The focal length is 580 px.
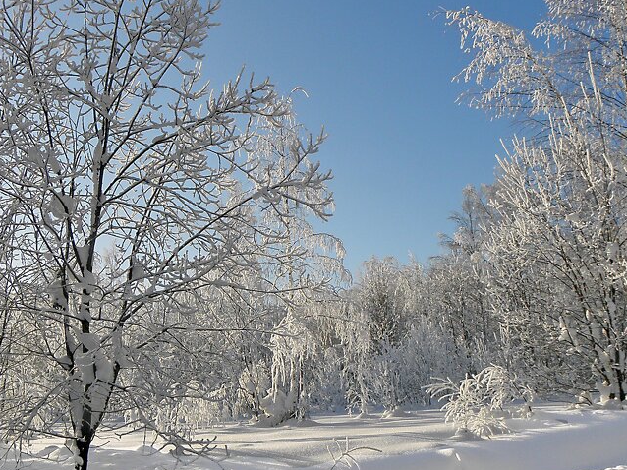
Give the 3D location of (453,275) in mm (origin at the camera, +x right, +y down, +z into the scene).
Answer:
(4819, 1397, 21616)

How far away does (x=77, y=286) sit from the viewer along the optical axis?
3707 millimetres

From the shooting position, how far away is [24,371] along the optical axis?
16.2 feet

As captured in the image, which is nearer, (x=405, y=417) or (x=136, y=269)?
(x=136, y=269)

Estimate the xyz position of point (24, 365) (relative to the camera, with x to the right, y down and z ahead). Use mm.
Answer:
(-2515, 1139, 4859)

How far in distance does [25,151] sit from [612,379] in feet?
27.7

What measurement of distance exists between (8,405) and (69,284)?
1.61 meters

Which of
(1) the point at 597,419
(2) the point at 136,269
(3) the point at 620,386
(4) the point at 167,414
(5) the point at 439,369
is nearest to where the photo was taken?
(2) the point at 136,269

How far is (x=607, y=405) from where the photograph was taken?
8448mm

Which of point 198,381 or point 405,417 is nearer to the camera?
point 198,381

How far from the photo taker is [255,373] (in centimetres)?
877

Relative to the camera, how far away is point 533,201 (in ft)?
32.7

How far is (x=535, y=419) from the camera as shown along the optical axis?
23.4ft

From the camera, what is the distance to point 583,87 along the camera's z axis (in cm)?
1187

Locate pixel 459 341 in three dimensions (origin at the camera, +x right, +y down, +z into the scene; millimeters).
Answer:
(4147, 3071, 18019)

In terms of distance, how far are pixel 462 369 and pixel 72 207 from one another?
42.7ft

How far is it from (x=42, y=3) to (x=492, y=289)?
853 cm

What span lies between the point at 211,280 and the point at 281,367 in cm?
400

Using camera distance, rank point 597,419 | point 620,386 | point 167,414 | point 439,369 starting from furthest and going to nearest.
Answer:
point 439,369, point 620,386, point 597,419, point 167,414

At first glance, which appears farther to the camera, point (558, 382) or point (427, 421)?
point (558, 382)

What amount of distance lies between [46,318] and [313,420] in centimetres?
628

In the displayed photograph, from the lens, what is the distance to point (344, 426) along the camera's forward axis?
27.5ft

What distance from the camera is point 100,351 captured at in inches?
146
